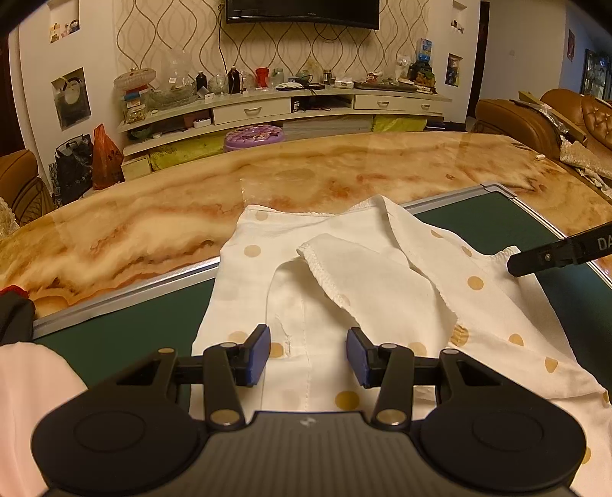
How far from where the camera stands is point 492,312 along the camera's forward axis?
0.162 meters

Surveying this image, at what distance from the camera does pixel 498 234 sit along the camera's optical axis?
249 millimetres

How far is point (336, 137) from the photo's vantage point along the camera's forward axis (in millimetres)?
487

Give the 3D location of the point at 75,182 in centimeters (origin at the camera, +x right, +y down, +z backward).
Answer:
(-143.9, -49.2, -123.8)

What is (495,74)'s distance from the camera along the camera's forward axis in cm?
228.6

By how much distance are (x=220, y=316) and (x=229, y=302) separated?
0.012 metres

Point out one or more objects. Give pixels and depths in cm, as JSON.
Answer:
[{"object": "marble table", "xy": [134, 229], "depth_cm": 26.9}, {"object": "white dotted garment", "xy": [344, 291], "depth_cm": 17.4}]

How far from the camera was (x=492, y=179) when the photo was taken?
1.284ft

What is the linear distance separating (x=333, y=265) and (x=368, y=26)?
7.032 ft

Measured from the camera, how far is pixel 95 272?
0.716 feet

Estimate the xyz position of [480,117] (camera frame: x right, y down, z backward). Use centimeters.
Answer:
(96.8, -82.1, -123.6)

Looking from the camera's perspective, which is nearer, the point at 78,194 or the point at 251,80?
the point at 78,194

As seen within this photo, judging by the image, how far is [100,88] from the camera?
117.5cm

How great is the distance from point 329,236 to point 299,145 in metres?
0.313

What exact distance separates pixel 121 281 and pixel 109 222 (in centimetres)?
12.5

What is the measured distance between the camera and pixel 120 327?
161 mm

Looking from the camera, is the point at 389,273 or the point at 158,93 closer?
the point at 389,273
